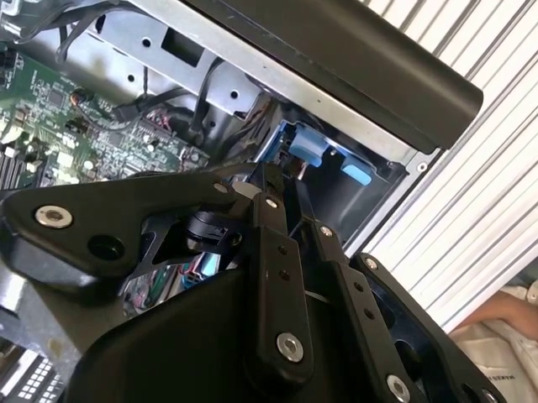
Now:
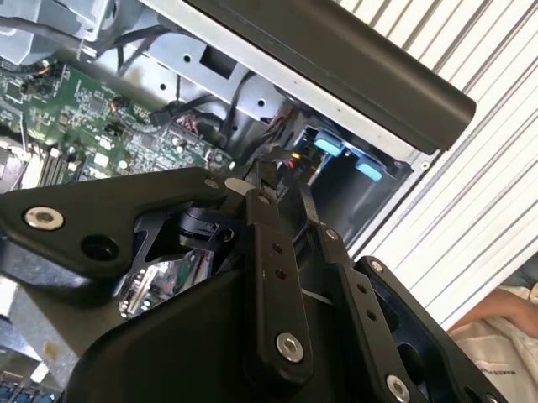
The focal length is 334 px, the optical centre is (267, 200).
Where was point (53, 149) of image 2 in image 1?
[8, 149]
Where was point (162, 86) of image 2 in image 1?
[130, 78]
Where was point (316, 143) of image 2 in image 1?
[295, 139]
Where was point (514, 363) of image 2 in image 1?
[512, 367]
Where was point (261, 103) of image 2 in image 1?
[234, 95]
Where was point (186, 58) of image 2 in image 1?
[145, 42]
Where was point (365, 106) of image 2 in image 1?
[351, 96]
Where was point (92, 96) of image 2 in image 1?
[51, 89]
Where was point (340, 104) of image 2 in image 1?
[320, 94]
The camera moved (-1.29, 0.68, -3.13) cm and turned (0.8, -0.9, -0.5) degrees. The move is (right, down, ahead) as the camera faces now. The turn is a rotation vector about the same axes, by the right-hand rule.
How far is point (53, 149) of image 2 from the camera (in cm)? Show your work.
Same point in image 1: (8, 149)
Lens distortion: small
Corrected for the turn = (8, 149) rotated by (-0.8, 0.9, 0.5) degrees = (17, 152)
Parallax in x = 17 - 53 = -36 px
Pixels from centre = 17 - 267 = -250 px
Depth = (focal length * move right - pixels from centre * move ahead) / parallax = (334 * (-1.29) - (-250) * (-3.13)) / (-36) = (-430.86 - 782.5) / (-36) = -1213.36 / (-36) = 33.7 cm
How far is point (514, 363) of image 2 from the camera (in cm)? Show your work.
Same point in image 1: (512, 367)
Lens distortion: small
Corrected for the turn = (512, 367) rotated by (-0.8, 0.9, 0.5) degrees = (520, 377)
Parallax in y = 377 - 363 = 14 px
Pixels from centre = 377 - 200 = 177 px
Depth = (focal length * move down - pixels from centre * move ahead) / parallax = (334 * 0.68 - 177 * (-3.13)) / 14 = (227.12 - (-554.01)) / 14 = 781.13 / 14 = 55.8 cm
